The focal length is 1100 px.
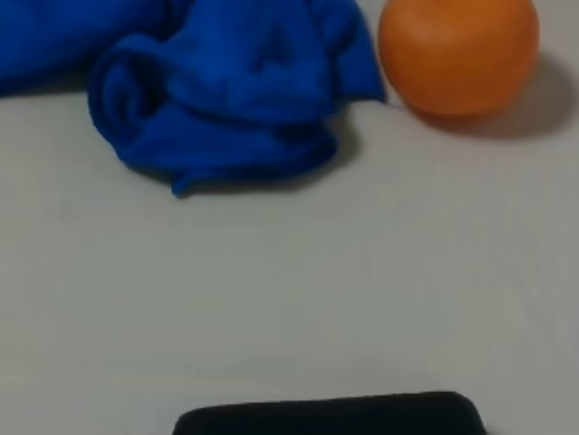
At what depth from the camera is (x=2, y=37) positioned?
0.540 m

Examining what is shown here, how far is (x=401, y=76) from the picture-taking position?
1.741ft

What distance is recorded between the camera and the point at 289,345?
1.495 ft

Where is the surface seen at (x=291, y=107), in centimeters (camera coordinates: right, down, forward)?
(0.1, -5.0, 50.1)

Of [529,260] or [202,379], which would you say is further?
[529,260]

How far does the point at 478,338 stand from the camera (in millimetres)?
463

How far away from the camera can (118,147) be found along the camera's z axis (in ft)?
1.679

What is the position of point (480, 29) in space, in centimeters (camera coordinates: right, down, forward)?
(8.5, -8.4, 50.4)

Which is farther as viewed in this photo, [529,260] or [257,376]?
[529,260]

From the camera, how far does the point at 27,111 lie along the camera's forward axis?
545mm

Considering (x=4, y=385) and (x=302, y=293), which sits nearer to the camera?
(x=4, y=385)

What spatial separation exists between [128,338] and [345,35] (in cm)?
21.3

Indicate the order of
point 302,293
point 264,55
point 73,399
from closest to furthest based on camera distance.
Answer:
1. point 73,399
2. point 302,293
3. point 264,55

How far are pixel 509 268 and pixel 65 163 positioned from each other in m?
0.211

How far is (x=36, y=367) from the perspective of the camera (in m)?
0.443

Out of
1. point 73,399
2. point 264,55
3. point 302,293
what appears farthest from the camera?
point 264,55

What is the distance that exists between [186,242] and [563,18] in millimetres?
253

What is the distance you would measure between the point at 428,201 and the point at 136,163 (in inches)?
5.39

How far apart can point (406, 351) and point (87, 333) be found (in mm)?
133

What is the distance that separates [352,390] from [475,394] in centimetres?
4.9

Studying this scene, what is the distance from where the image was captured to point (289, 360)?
1.480ft

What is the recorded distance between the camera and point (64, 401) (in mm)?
433

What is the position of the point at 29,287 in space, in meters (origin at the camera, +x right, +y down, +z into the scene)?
(-0.112, 0.030, 0.470)
